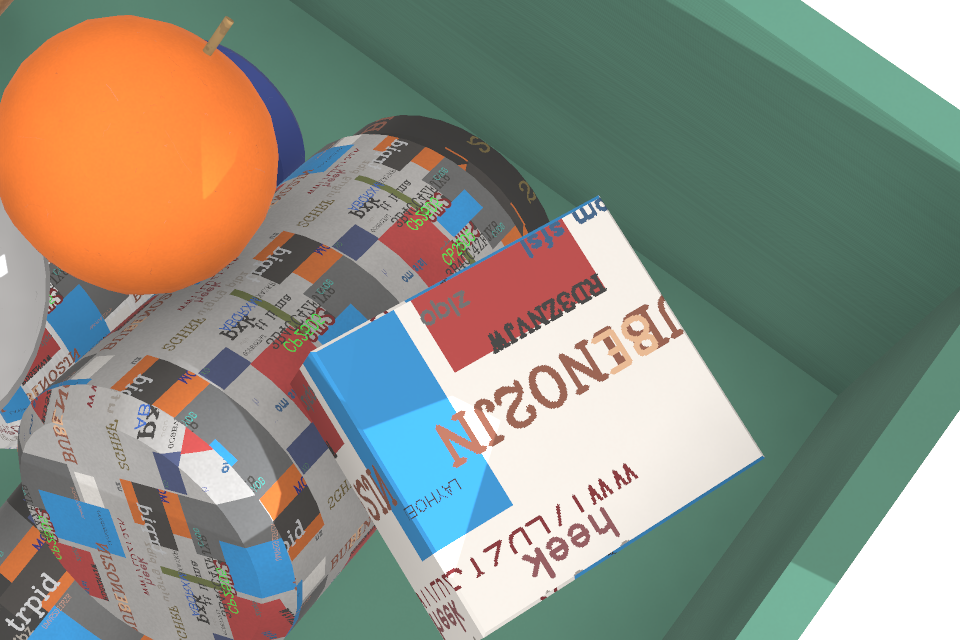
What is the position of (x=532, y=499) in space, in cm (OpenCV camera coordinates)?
(1.2, 4.1, 40.8)

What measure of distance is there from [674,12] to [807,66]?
3.9 cm

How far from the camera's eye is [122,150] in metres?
0.412

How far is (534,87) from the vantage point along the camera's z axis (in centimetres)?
54.2

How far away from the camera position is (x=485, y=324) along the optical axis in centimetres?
41.8

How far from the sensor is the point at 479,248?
0.488m

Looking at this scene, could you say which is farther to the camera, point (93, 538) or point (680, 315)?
point (680, 315)

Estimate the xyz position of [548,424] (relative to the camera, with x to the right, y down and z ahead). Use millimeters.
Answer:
(16, 24, 415)

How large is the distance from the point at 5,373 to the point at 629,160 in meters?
0.196

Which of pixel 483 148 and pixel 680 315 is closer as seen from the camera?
pixel 483 148

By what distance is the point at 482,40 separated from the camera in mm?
536

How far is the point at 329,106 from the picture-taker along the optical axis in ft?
2.058

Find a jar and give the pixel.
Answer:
(212,412)

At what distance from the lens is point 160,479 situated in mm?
420

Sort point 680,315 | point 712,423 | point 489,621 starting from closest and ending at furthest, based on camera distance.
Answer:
point 489,621, point 712,423, point 680,315

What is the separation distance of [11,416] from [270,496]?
0.381ft

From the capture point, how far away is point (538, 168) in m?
0.610

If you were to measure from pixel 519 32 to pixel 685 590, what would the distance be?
0.648 ft
